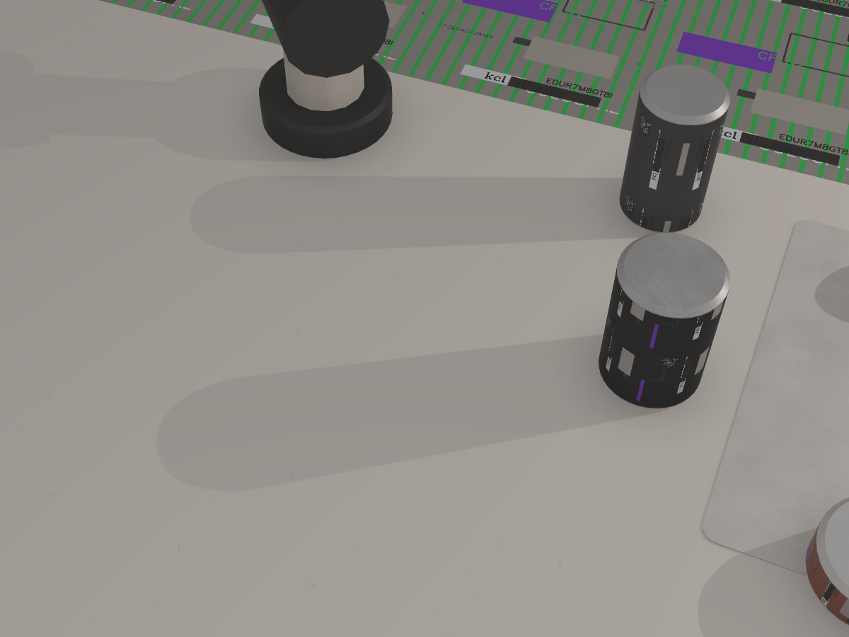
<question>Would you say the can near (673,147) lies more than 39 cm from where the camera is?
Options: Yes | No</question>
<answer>Yes</answer>
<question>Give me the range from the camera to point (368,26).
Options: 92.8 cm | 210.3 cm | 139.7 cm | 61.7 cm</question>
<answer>92.8 cm</answer>
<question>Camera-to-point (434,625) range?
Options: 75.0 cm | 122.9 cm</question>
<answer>75.0 cm</answer>
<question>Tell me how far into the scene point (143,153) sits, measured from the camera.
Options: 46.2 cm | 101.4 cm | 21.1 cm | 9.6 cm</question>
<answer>101.4 cm</answer>
